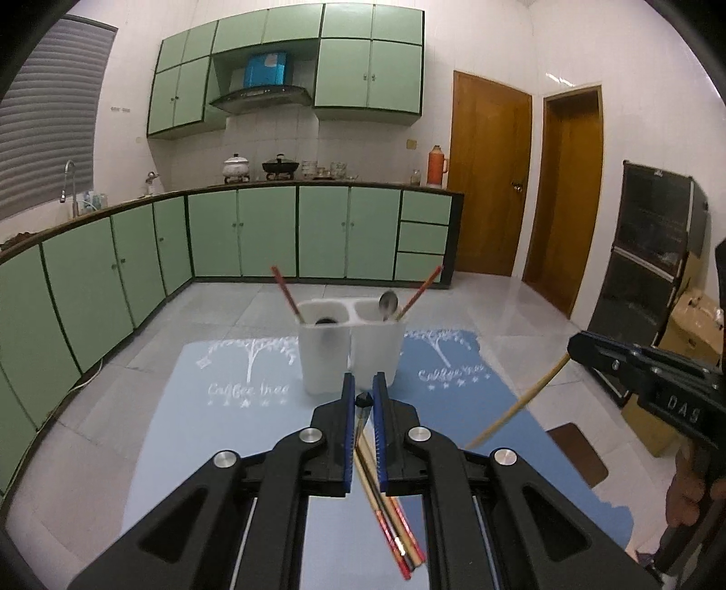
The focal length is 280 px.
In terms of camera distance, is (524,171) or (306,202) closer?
(306,202)

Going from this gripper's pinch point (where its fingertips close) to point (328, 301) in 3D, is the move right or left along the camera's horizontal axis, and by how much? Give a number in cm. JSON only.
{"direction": "left", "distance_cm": 5.1}

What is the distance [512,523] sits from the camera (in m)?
0.041

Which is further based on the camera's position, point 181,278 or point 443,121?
point 443,121

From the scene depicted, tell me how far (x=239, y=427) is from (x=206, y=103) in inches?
95.59

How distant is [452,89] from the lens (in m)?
1.858

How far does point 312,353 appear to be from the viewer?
0.362 m

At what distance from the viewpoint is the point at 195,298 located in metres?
1.780

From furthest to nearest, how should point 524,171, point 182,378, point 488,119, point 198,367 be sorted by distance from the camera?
point 524,171
point 488,119
point 198,367
point 182,378

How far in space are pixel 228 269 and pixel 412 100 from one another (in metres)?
1.933

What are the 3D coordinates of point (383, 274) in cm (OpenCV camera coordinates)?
(15.6, -26.2, 210.9)

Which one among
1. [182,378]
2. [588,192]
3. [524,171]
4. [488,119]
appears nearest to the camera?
[182,378]

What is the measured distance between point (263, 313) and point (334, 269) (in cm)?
66.8

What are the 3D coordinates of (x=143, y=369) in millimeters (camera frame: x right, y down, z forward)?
(-1104, 306, 1053)

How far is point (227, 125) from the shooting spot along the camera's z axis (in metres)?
1.935

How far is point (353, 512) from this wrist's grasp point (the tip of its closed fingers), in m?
0.209

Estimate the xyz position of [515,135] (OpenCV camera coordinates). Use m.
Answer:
(1.503, -1.712, 2.042)

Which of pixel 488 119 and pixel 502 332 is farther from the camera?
pixel 488 119

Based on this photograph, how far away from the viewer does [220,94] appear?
1.659 meters

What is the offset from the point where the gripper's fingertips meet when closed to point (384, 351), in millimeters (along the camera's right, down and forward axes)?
(29, 24, 252)

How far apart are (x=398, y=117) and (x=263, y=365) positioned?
2134 mm

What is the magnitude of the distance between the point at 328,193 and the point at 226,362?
1647 mm

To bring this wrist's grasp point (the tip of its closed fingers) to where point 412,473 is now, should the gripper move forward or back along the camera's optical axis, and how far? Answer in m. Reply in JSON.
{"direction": "back", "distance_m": 0.065}

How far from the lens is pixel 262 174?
218.1cm

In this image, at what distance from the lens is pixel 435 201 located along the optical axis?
6.079 ft

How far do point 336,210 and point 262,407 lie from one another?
1729mm

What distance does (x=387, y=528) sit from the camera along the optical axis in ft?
0.712
